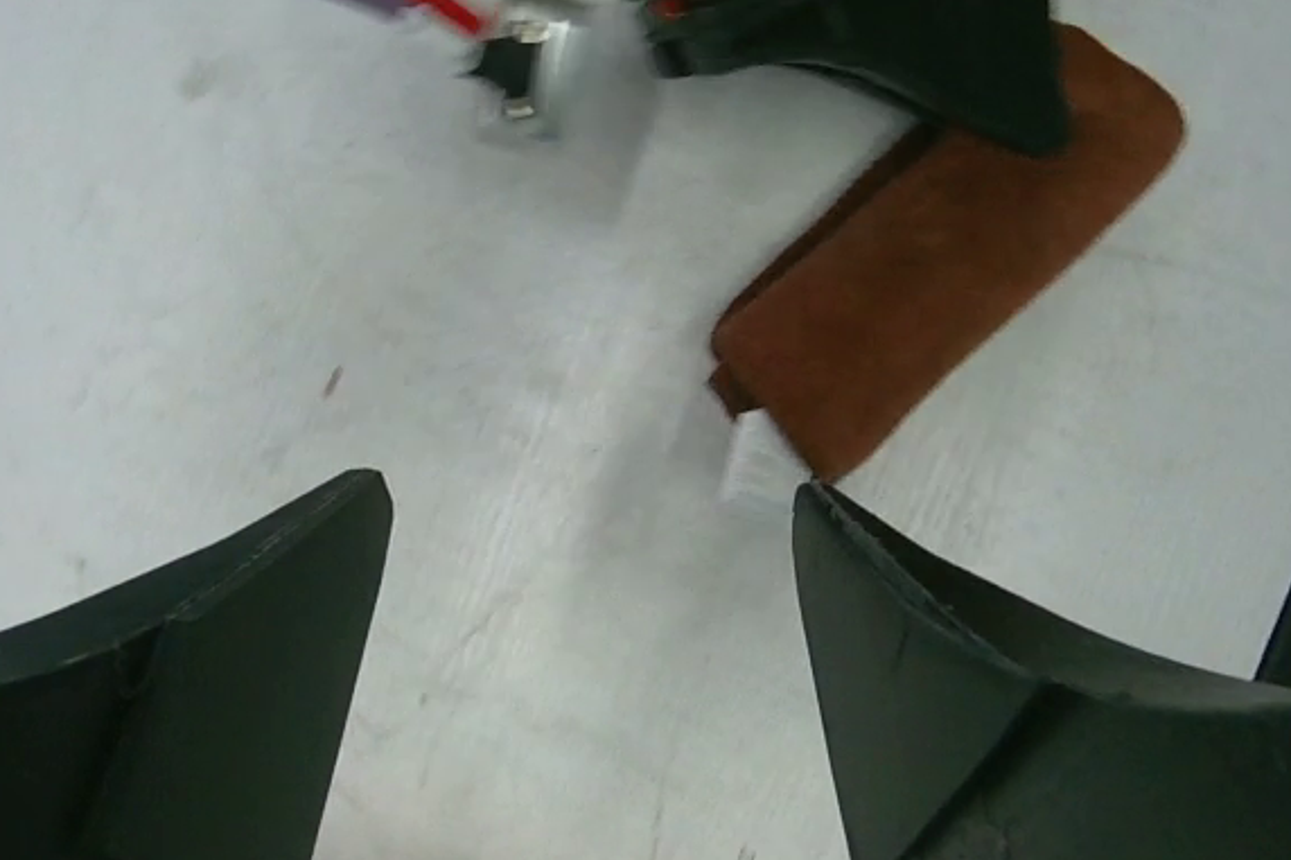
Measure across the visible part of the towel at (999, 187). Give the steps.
Real span ~ 15.3 cm
Edges: (766, 410), (1129, 64)
Span in pixels = sqrt((1129 - 766)**2 + (410 - 64)**2) = 501 px
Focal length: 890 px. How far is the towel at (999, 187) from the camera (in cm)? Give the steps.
Depth = focal length * real span / span in pixels = 890 * 15.3 / 501 = 27.2 cm
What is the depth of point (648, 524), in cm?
32.3
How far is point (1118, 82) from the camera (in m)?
0.27
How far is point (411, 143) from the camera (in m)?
0.33
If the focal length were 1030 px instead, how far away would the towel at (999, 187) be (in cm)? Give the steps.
Depth = focal length * real span / span in pixels = 1030 * 15.3 / 501 = 31.5 cm
